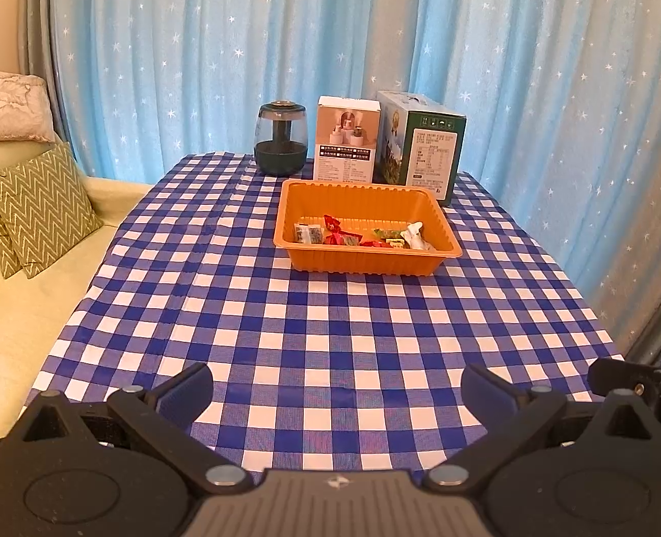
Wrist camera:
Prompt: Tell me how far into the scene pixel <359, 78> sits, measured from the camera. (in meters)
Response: Its depth is about 1.044 m.

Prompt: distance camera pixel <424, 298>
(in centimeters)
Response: The camera is 52.0 cm from pixel <424, 298>.

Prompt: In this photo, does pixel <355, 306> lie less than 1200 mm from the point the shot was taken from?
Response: Yes.

